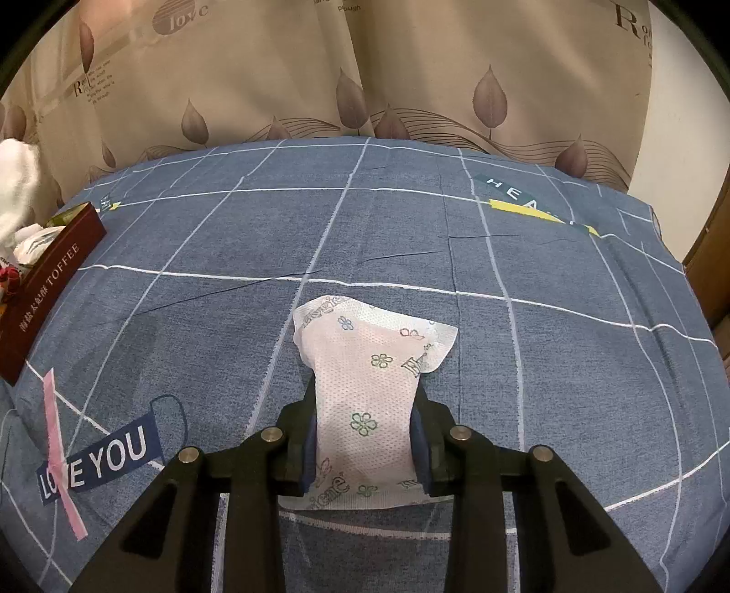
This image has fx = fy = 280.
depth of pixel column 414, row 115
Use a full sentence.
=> The estimated depth of pixel column 414, row 115 from the camera is 12.2 inches.
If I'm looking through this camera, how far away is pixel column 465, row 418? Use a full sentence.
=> In camera coordinates, pixel column 465, row 418 has a depth of 4.5 inches.
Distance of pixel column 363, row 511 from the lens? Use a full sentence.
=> In camera coordinates, pixel column 363, row 511 has a depth of 3.5 inches.
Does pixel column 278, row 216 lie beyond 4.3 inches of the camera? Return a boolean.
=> true
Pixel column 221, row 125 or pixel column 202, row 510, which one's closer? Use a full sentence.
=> Of pixel column 221, row 125 and pixel column 202, row 510, the one nearer the lens is pixel column 202, row 510.
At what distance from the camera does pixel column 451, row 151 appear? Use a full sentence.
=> Along the camera's viewing axis, pixel column 451, row 151 is 12.5 inches out.
